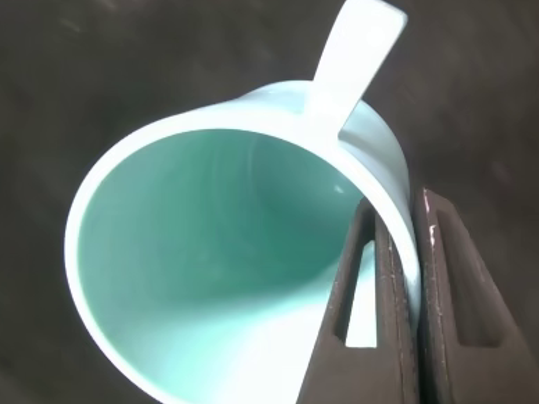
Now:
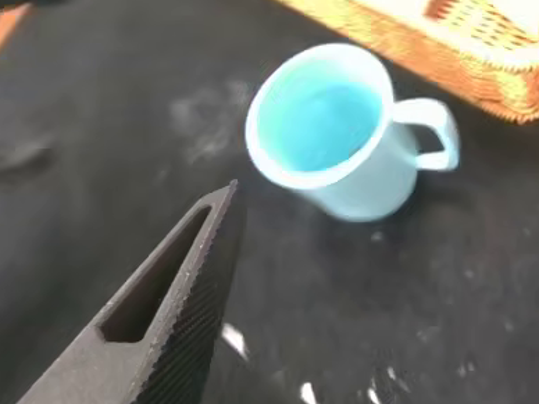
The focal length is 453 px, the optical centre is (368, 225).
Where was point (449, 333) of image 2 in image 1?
[440, 184]
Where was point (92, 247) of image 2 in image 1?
[7, 124]
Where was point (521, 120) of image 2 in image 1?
out of view
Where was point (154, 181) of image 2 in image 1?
[65, 34]
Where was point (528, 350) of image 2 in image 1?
[523, 194]
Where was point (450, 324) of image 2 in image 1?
[441, 174]
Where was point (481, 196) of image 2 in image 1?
[470, 27]
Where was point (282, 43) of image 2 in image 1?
out of view
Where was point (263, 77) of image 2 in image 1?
out of view
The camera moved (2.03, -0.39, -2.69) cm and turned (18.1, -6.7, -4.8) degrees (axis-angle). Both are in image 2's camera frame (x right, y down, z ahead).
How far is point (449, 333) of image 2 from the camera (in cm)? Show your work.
Match in image 1: (440, 184)
Lens distortion: small
Without the rotation = (440, 184) rotated by (-18.1, 6.7, 4.8) degrees = (496, 339)
Parallax in x = 496 − 449 = 47 px
Pixels from centre = 496 − 368 = 128 px
Depth = (focal length × move right − pixels from centre × move ahead) ÷ parallax = (453 × 2.03 − 128 × (-2.69)) ÷ 47 = (919.59 − (-344.32)) ÷ 47 = 1263.91 ÷ 47 = 26.9 cm
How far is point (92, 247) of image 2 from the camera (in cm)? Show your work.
Match in image 1: (7, 124)
Lens distortion: small
Without the rotation = (7, 124) rotated by (-18.1, 6.7, 4.8) degrees = (98, 246)
Parallax in x = 98 − 92 = 6 px, too small to triangulate
Depth ≈ 38.4 cm
